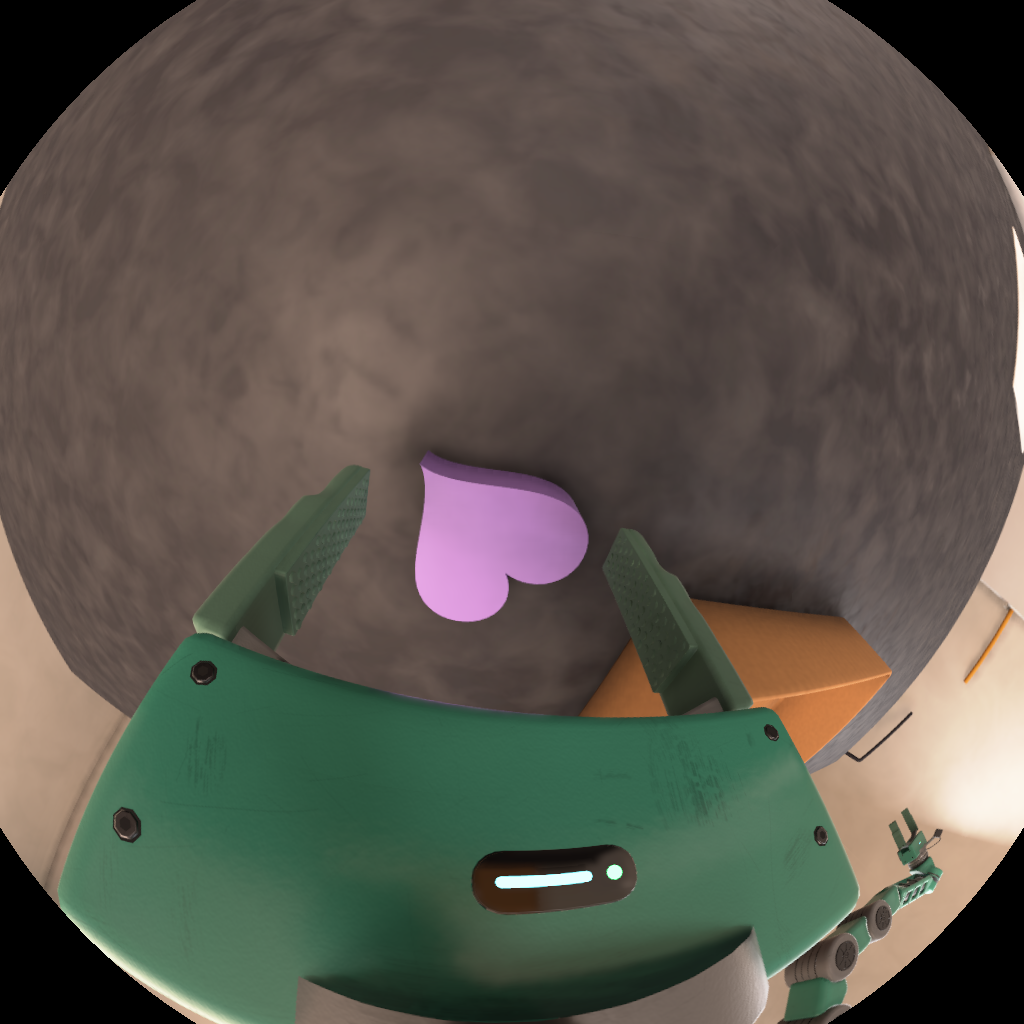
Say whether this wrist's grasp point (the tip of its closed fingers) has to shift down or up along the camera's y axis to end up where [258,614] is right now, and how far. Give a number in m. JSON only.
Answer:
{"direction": "down", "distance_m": 0.018}

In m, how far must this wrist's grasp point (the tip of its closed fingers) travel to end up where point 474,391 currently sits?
0.061

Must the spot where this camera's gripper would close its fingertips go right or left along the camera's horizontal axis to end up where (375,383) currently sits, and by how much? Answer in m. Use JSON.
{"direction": "left", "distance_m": 0.056}

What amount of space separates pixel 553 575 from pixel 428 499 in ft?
0.232

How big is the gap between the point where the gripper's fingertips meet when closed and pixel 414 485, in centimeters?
5.3

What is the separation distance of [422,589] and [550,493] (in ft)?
0.260

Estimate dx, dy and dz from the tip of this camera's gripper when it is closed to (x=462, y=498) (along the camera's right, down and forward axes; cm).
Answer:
(-1.4, -1.0, 1.0)

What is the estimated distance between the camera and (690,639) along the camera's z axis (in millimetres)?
91

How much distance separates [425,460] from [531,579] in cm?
7.6

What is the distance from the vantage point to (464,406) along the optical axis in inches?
6.30

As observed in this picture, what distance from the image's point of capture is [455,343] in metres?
0.147

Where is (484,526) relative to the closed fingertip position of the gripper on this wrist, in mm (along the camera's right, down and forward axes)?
(-5, 2, 16)

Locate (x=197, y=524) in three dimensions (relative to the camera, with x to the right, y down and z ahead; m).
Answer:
(-0.207, 0.008, 0.176)

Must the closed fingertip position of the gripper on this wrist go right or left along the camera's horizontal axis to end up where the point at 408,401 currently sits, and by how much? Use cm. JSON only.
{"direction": "left", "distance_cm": 4.1}

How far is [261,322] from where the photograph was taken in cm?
13.2

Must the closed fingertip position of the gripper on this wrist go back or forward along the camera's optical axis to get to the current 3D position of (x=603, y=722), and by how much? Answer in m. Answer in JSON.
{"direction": "back", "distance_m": 0.099}

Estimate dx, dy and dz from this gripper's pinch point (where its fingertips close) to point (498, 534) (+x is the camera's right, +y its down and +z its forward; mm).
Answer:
(1, 6, 18)

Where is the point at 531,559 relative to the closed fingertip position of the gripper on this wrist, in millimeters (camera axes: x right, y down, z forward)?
(16, 18, 25)

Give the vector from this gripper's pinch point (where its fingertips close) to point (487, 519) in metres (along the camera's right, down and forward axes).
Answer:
(-0.004, -0.001, 0.015)

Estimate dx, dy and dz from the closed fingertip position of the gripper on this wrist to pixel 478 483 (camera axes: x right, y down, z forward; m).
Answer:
(-0.007, -0.016, 0.008)
